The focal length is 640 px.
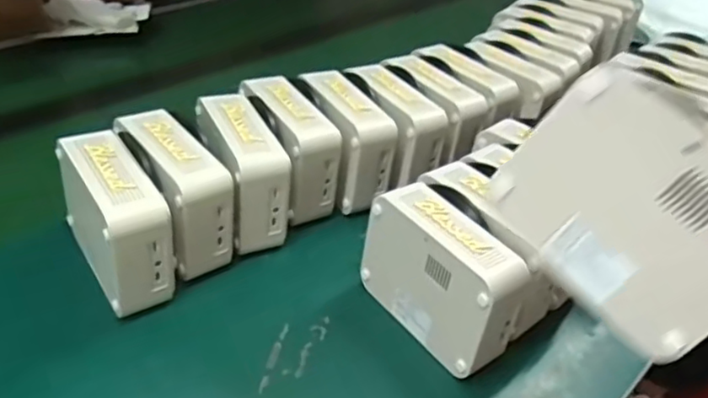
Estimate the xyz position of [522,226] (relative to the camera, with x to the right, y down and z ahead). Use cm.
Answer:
(9.0, 1.5, 34.0)

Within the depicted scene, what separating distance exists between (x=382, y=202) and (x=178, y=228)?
155mm

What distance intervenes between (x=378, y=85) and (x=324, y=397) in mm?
306

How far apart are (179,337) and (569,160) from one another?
310mm

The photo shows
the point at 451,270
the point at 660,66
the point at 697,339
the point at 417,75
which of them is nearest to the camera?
the point at 697,339

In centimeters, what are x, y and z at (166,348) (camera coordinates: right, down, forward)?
(-13.8, 11.0, 46.7)

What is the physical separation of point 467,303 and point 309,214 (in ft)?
0.643

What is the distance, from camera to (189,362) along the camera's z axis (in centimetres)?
46.0

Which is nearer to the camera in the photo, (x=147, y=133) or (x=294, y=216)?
(x=147, y=133)

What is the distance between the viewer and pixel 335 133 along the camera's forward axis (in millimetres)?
557

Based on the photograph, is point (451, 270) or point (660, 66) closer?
point (451, 270)

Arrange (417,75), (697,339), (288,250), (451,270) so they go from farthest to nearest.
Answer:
1. (417,75)
2. (288,250)
3. (451,270)
4. (697,339)

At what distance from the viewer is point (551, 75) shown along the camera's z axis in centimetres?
68.9

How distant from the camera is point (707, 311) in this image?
30.3 cm

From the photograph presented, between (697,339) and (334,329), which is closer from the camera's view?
(697,339)

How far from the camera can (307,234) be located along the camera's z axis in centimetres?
58.0

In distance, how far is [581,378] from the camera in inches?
19.06

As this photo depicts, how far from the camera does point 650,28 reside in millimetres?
1054

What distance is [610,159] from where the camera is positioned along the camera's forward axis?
0.312 m

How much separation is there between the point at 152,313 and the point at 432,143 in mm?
293

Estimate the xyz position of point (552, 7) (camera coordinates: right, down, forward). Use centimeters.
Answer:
(26.7, -25.8, 85.6)

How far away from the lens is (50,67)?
34.84 inches

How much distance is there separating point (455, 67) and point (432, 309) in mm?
305
